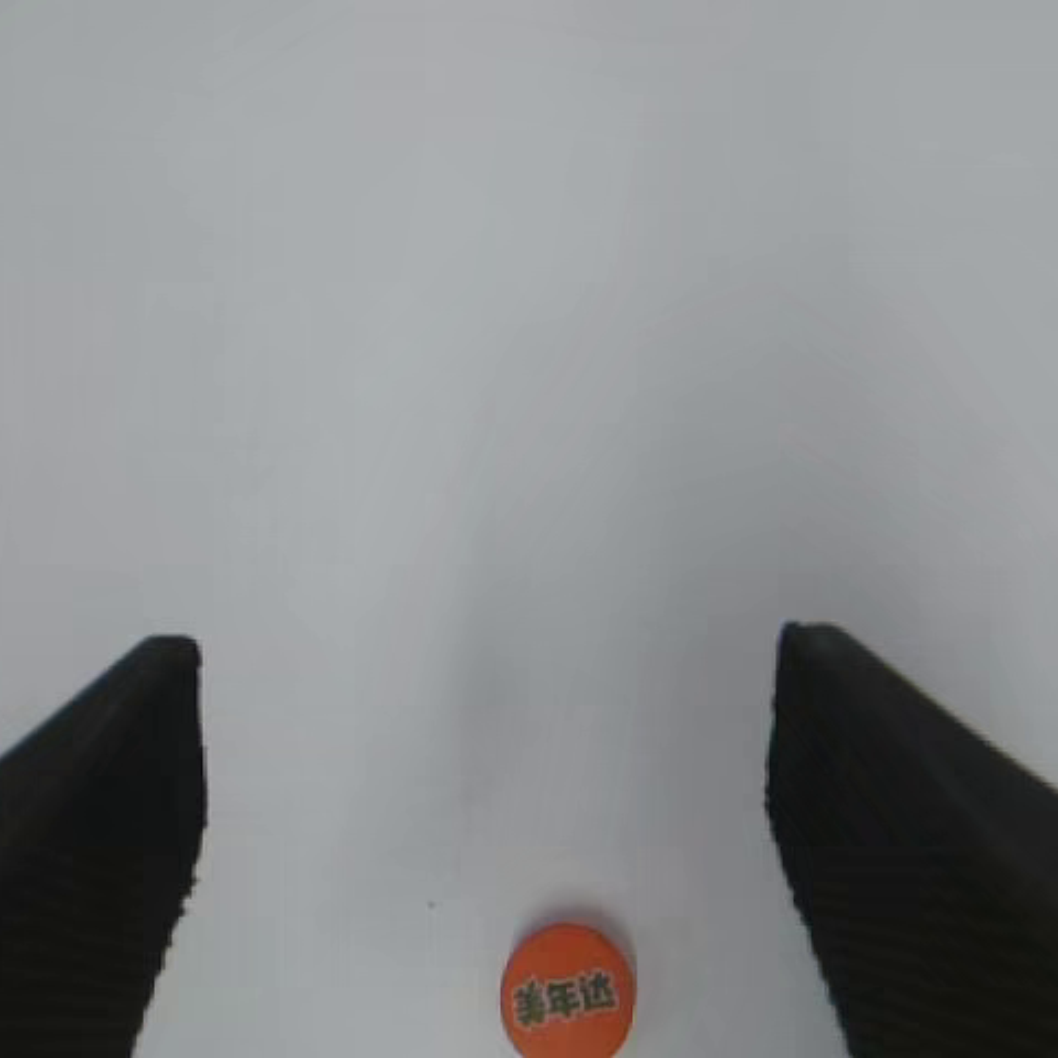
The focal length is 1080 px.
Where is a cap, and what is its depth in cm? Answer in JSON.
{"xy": [567, 997], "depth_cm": 22.6}
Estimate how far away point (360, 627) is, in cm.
27.0
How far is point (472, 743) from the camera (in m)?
0.26
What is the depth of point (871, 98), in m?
0.30
